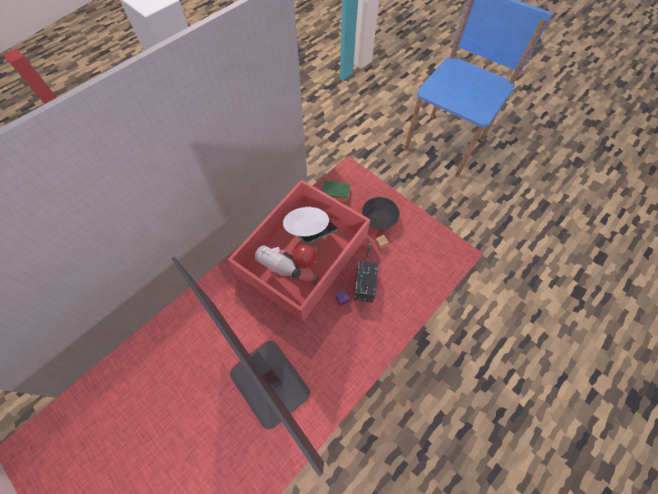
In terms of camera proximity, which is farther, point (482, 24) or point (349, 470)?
point (482, 24)

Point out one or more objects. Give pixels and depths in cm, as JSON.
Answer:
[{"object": "bowl", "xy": [381, 212], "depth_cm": 142.1}, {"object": "plate", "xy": [306, 221], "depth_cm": 129.4}, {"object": "sponge", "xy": [336, 190], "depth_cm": 143.6}, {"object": "box", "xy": [365, 281], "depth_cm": 121.5}]

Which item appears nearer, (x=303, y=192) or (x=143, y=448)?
(x=143, y=448)

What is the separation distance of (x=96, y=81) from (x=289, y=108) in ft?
2.490

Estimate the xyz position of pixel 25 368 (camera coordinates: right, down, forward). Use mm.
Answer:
(-1115, 446, 1346)

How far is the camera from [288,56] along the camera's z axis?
133.6 centimetres

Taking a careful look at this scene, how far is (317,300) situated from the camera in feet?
4.096

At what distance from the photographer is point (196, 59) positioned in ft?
3.521

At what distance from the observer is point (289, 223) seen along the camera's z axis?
128.1 cm

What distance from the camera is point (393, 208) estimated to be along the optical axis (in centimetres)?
140.2

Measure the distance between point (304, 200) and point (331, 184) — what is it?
12.2 cm

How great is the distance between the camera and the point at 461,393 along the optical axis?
1.770 meters

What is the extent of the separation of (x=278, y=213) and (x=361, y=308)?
0.445m

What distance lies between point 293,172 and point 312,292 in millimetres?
905

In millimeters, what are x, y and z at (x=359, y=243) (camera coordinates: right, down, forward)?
(112, -13, 1332)

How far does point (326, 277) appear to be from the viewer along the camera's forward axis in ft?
3.841

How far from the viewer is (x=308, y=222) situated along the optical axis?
1290 millimetres

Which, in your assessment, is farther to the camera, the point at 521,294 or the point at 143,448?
the point at 521,294
